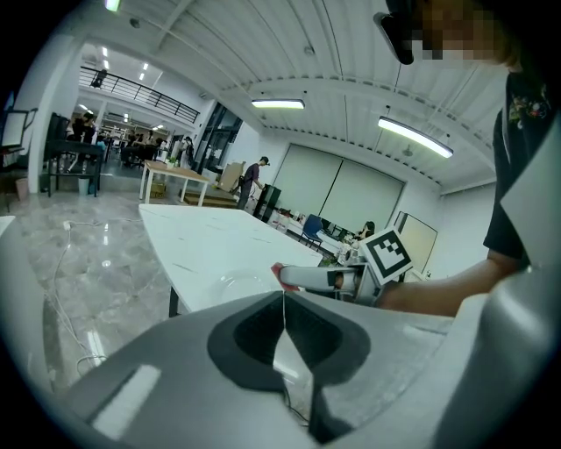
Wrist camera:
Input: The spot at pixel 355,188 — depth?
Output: Around 331.3 cm.
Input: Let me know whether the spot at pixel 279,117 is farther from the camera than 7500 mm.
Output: No.
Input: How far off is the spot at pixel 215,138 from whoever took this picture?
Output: Around 485.2 cm.
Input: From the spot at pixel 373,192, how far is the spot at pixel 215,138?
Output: Around 641.6 cm.
